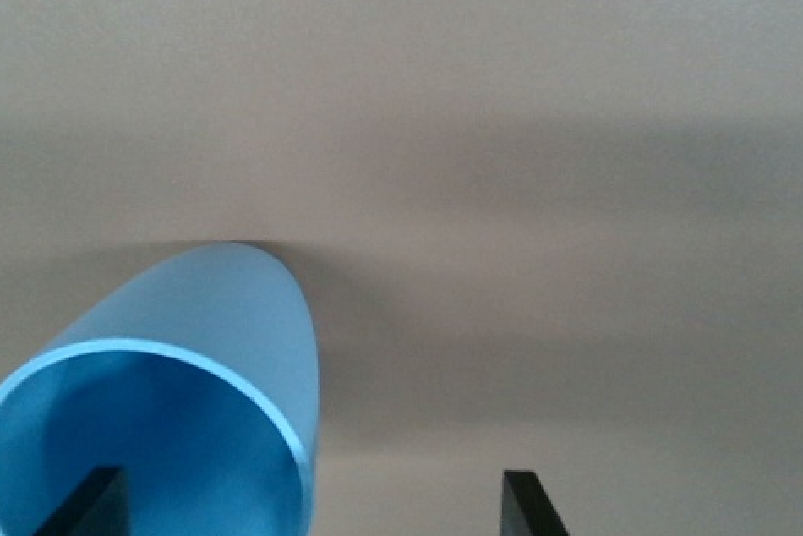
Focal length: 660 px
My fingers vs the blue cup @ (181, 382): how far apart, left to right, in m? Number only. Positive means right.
-0.054
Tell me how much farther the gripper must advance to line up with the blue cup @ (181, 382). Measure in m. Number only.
0.072
